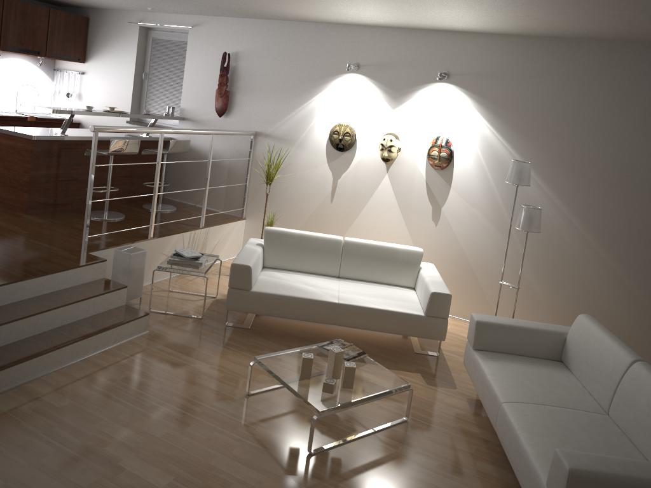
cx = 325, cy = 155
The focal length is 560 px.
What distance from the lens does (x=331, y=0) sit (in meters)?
4.77

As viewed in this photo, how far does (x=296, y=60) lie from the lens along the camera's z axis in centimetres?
628

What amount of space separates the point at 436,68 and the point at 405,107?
1.65 feet

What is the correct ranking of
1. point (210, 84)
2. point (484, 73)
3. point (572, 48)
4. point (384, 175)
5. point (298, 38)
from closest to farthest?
point (572, 48) < point (484, 73) < point (384, 175) < point (298, 38) < point (210, 84)

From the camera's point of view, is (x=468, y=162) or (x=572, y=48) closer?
(x=572, y=48)

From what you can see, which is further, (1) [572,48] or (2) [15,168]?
(2) [15,168]

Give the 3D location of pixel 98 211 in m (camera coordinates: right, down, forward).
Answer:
(-2.43, 0.60, 5.94)

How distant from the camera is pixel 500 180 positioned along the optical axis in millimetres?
5312

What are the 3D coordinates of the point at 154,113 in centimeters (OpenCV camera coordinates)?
(-228, -56, 744)

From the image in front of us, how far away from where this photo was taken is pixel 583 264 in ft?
16.4

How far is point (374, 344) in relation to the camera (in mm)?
4624

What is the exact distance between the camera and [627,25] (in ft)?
13.6

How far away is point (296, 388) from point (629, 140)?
3540 mm

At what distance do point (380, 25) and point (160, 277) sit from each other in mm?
3360

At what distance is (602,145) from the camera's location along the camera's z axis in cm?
492

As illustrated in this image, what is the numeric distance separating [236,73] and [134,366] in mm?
3775

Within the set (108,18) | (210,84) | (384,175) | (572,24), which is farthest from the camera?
(108,18)

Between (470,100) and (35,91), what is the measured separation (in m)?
6.05

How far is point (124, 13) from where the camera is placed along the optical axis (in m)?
7.45

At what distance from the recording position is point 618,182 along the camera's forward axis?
486cm

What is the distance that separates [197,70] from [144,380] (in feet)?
13.7

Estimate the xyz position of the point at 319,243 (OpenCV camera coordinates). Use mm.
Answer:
(-55, 798, 5042)

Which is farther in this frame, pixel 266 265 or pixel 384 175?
pixel 384 175
